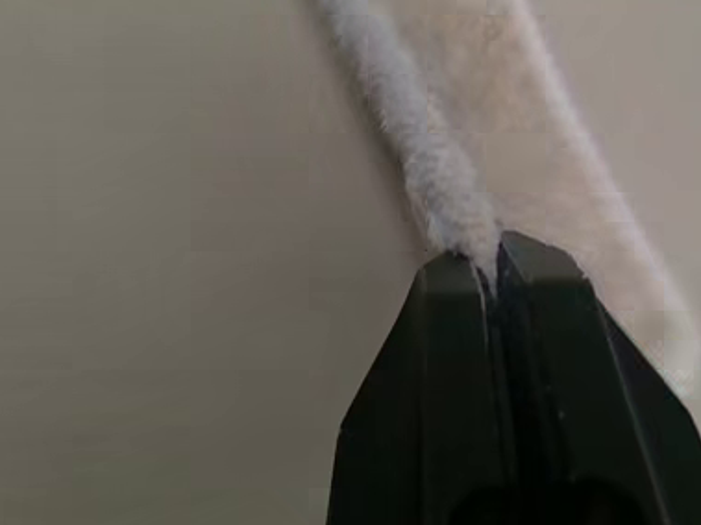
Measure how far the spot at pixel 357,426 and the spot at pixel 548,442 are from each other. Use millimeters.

17 millimeters

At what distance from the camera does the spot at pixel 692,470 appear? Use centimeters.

6.1 centimeters

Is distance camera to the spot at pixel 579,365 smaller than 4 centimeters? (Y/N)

N

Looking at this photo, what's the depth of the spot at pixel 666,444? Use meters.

0.062 meters

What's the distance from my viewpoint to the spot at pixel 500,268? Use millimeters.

86 millimeters

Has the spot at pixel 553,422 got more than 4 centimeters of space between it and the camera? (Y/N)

Y

